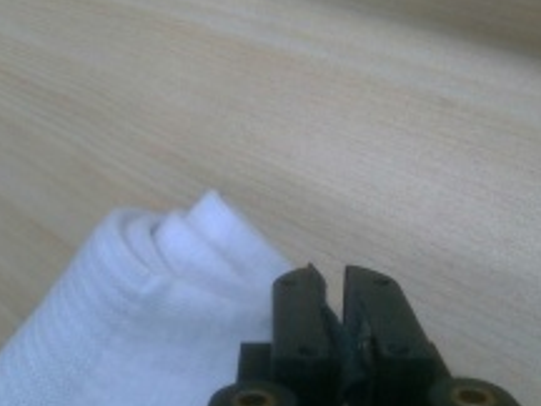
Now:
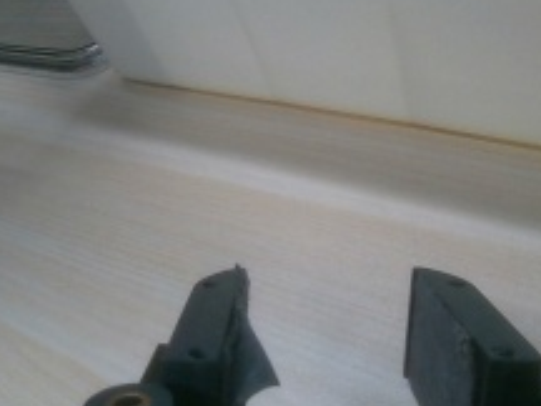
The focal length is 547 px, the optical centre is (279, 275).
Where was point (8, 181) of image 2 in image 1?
[187, 111]
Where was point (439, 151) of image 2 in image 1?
out of view
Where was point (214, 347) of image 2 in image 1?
on the gripper
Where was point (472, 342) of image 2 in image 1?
on the gripper
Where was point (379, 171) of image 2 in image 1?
out of view
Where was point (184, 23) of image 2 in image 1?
out of view
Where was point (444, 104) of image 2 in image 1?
out of view
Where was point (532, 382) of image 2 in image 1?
on the gripper
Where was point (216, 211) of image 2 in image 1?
out of view
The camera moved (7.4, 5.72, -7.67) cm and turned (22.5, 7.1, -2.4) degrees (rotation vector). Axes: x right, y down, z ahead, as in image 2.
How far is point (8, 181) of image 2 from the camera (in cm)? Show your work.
In image 1: (187, 111)
Lens distortion: small
Corrected for the turn = (187, 111) rotated by (-22.5, -7.1, 2.4) degrees = (122, 324)
Parallax in y = 324 − 181 = 143 px
Pixels from centre = 324 − 275 = 49 px
Depth = (focal length × move down − pixels from centre × move ahead) / parallax = (547 × 5.72 − 49 × (-7.67)) / 143 = (3128.84 − (-375.83)) / 143 = 3504.67 / 143 = 24.5 cm
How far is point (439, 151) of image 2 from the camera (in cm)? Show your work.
In image 1: out of view, so can't triangulate
Estimated depth ≈ 17.7 cm
